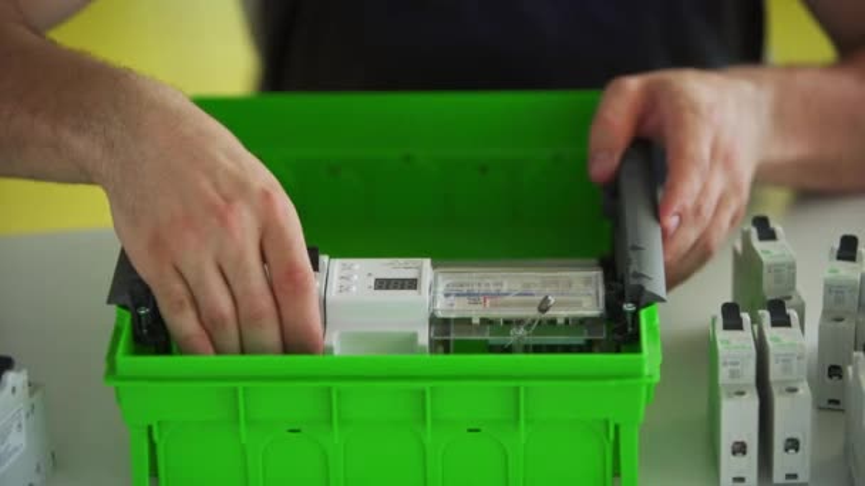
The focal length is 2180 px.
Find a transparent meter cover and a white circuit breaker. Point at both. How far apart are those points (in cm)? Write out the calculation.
Transparent meter cover: at (517, 293), depth ≈ 125.5 cm
White circuit breaker: at (838, 320), depth ≈ 128.6 cm
Gap across the image ≈ 19.1 cm
Depth gap = 128.6 − 125.5 = 3.1 cm
Total distance = √(gap across the image² + depth gap²) = √(19.1² + 3.1²) = 19.3 cm
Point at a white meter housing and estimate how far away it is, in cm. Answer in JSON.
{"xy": [377, 306], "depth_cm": 122.4}
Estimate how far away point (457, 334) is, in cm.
123.6
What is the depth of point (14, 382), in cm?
120.3
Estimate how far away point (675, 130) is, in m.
1.413
